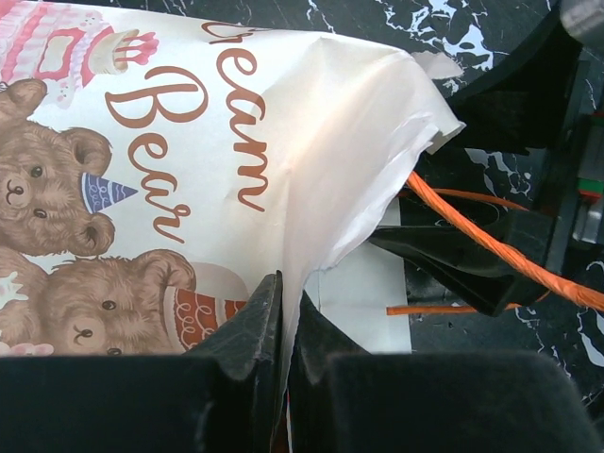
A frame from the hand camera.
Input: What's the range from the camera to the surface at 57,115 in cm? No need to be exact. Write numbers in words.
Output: Fifteen centimetres.
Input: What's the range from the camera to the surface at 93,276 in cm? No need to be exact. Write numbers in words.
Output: Fourteen centimetres.
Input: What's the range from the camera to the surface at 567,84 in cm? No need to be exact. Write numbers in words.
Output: Eighteen centimetres.
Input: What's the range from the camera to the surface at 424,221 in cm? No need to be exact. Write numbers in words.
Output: Twenty-seven centimetres.
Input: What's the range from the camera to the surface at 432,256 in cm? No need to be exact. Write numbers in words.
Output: Nineteen centimetres.
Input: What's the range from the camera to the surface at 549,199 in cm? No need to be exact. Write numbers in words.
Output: Fifteen centimetres.
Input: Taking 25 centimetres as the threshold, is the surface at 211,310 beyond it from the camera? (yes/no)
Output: No.
